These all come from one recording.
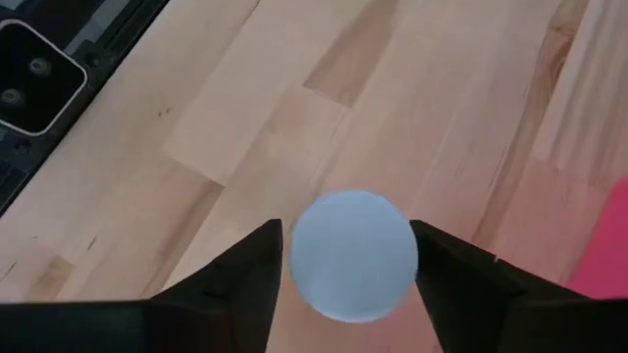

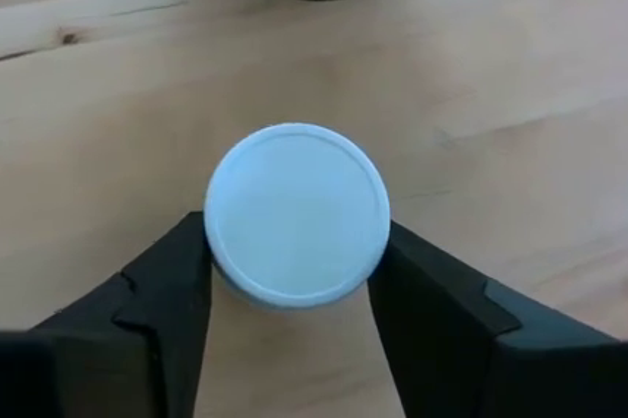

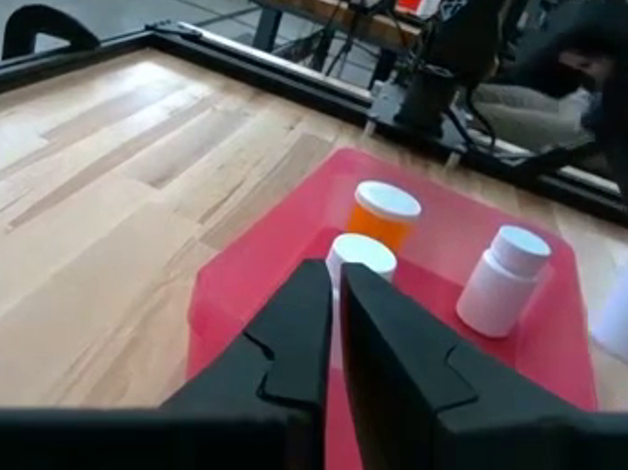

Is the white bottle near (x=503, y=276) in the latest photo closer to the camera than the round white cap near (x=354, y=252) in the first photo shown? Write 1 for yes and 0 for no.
0
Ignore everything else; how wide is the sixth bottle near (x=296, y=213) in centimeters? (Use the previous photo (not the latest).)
4 centimeters
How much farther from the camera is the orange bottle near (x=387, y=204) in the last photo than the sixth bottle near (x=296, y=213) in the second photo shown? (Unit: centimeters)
29 centimeters
